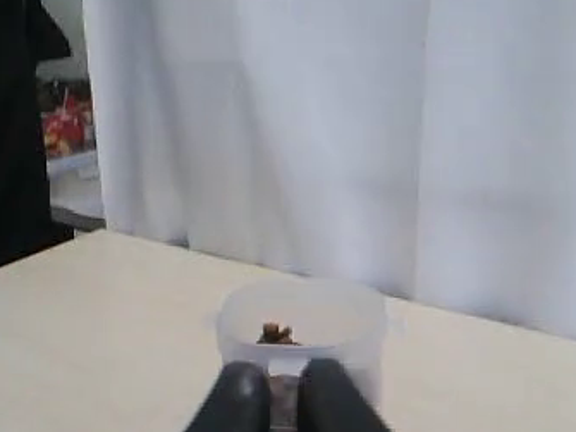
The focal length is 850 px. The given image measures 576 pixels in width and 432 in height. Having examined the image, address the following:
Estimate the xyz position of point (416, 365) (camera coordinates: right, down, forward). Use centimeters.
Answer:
(10.9, 12.7, 72.0)

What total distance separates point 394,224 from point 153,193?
342mm

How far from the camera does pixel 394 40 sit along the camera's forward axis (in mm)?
792

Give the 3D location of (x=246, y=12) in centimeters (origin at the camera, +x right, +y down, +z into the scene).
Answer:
(-4.3, -21.0, 88.1)

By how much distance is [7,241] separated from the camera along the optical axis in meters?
1.144

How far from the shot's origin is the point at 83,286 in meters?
0.908

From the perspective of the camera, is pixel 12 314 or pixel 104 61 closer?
pixel 12 314

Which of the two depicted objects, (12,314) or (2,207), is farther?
(2,207)

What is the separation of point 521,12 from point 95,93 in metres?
0.525

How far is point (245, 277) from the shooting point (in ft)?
3.040

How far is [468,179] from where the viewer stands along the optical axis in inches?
30.98

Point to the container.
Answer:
(334, 326)

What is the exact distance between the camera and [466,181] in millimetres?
789

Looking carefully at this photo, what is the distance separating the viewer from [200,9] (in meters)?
0.917

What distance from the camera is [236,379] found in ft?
0.358

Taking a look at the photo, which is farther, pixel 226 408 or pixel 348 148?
pixel 348 148

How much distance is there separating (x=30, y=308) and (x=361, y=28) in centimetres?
43.2

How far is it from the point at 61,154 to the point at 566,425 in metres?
1.118
